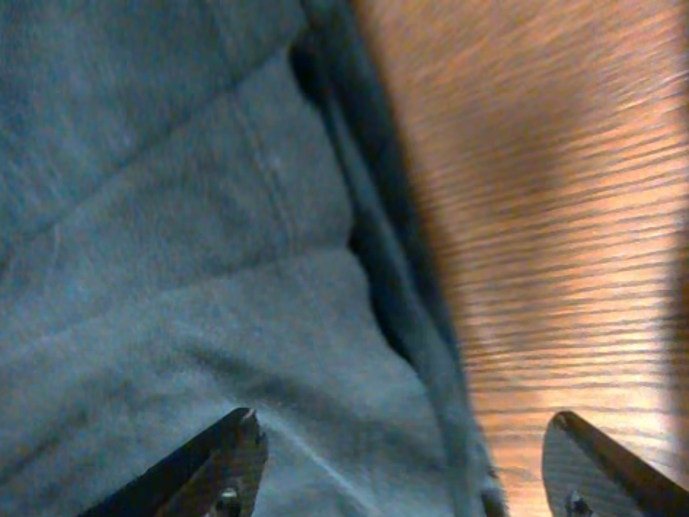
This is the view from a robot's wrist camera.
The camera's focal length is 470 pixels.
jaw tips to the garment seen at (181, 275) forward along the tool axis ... 6.7 cm
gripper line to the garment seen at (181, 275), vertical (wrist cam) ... Up: 0.2 cm
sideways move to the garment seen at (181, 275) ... Left: 7.3 cm
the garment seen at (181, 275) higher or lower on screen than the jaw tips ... Higher
